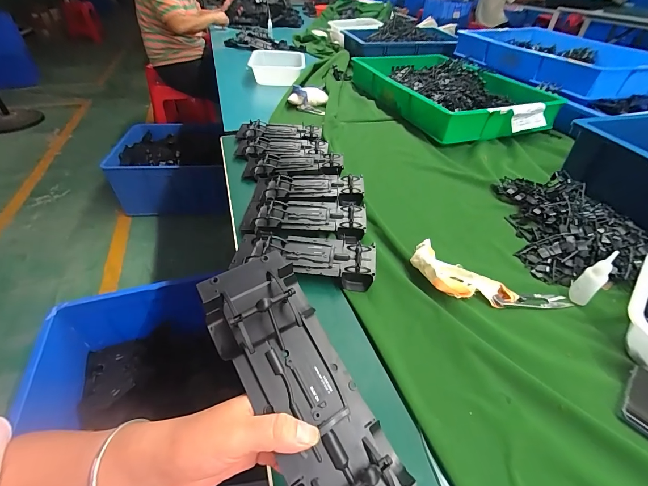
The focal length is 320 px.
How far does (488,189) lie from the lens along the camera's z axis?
59.8 centimetres

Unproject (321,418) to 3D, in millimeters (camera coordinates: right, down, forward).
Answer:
(-2, 117, 218)

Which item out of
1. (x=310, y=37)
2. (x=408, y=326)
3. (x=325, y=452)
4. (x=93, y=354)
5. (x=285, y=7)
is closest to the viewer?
(x=325, y=452)

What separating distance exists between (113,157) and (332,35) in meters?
1.182

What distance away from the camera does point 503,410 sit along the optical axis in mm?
314

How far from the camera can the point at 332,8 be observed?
178.6 cm

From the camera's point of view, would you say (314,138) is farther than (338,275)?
Yes

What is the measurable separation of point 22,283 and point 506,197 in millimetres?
1792

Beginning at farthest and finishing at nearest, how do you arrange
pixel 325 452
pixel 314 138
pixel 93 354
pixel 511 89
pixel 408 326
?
1. pixel 93 354
2. pixel 511 89
3. pixel 314 138
4. pixel 408 326
5. pixel 325 452

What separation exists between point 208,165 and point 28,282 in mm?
887

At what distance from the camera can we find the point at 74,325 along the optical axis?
0.994 meters

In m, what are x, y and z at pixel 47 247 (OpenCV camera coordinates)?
(-1.278, 0.017, 1.487)

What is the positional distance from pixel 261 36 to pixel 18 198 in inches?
65.82

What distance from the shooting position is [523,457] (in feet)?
0.942

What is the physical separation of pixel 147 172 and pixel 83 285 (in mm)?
571

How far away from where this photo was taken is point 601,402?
12.60 inches

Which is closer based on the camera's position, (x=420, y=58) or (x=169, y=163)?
(x=420, y=58)

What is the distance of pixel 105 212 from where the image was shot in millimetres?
1639

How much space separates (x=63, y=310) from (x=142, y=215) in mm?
852

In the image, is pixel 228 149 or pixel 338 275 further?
pixel 228 149

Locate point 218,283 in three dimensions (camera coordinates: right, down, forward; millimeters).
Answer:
(-84, 32, 257)

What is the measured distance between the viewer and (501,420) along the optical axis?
1.011 feet

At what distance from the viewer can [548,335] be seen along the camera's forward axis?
378 millimetres
